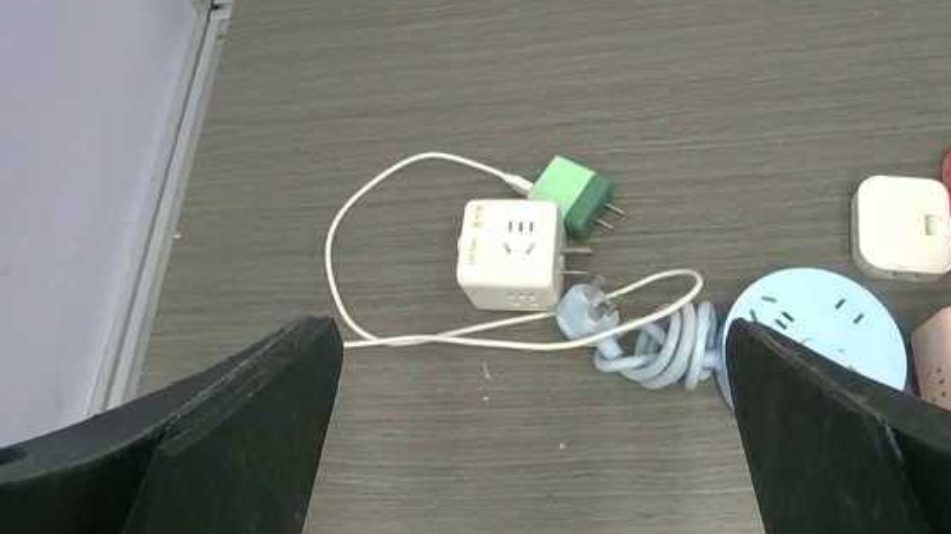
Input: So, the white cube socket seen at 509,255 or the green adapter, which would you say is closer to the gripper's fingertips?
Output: The white cube socket
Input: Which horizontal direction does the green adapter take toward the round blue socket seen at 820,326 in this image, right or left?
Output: Right
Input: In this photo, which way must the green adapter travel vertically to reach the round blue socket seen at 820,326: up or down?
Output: Down
